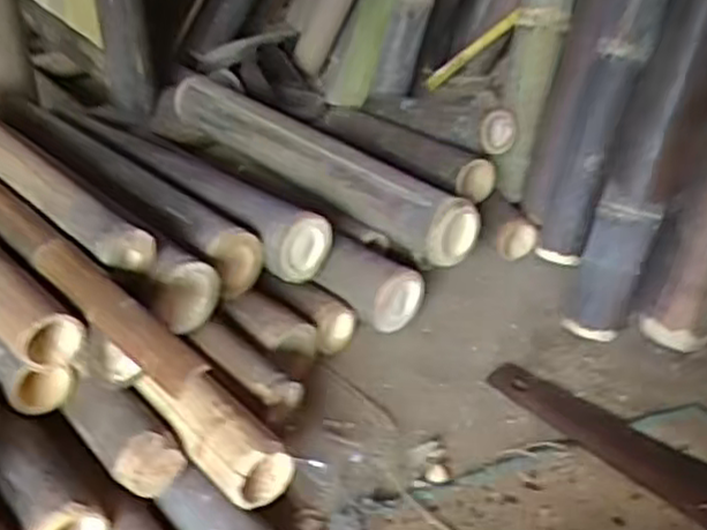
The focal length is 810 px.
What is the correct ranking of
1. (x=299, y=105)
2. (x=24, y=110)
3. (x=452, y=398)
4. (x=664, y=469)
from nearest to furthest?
(x=664, y=469)
(x=452, y=398)
(x=24, y=110)
(x=299, y=105)

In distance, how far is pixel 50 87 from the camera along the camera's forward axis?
50.11 inches

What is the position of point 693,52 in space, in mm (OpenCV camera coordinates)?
(329, -205, 801)

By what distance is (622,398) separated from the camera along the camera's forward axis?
81.6 centimetres

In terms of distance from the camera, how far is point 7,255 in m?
0.702

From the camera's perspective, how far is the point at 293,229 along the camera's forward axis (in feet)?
2.730

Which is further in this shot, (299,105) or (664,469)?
(299,105)

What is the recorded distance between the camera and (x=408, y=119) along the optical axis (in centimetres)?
116.4

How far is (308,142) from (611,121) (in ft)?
1.188

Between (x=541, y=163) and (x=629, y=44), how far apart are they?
0.661 feet

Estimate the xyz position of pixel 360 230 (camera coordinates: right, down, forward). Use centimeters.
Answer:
(0.8, -4.1, 97.7)

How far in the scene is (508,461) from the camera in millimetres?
747

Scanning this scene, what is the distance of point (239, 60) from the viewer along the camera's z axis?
1.455 metres

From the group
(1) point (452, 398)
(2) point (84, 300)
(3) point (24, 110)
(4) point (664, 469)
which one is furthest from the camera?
(3) point (24, 110)

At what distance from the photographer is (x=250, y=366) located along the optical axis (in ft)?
2.427

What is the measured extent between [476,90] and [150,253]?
0.918 m

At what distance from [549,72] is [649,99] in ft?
0.642

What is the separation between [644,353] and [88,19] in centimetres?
99.3

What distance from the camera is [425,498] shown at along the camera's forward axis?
0.708m

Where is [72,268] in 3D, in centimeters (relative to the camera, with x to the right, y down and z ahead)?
(-23.4, 0.3, 66.7)

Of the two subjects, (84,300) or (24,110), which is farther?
(24,110)

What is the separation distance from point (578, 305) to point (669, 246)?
109mm

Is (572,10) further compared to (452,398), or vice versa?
(572,10)
